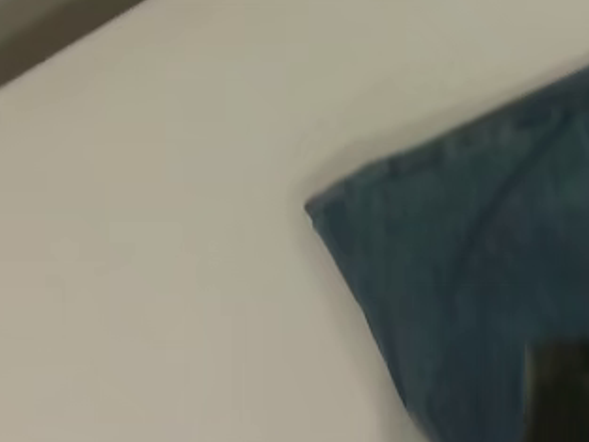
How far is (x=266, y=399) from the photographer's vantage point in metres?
0.509

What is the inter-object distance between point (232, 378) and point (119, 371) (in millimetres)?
50

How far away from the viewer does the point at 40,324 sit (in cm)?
53.0

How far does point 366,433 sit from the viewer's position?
1.639 ft

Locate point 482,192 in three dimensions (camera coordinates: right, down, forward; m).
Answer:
(0.078, -0.012, 0.477)

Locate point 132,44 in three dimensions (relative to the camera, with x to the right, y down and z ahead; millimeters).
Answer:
(-74, -82, 538)

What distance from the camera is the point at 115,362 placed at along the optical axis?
52.1cm

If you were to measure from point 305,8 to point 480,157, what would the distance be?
11.0cm

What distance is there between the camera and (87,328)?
52.5 cm

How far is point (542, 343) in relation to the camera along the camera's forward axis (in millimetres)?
465

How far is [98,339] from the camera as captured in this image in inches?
20.62

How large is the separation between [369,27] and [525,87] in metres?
0.076

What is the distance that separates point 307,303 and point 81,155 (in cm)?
12.4

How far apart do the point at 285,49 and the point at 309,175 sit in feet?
0.195

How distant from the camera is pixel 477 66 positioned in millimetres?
502

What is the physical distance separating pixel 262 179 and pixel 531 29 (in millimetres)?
137

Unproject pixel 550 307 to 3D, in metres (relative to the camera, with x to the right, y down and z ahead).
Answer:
(0.104, 0.036, 0.465)

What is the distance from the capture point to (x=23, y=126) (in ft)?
1.781
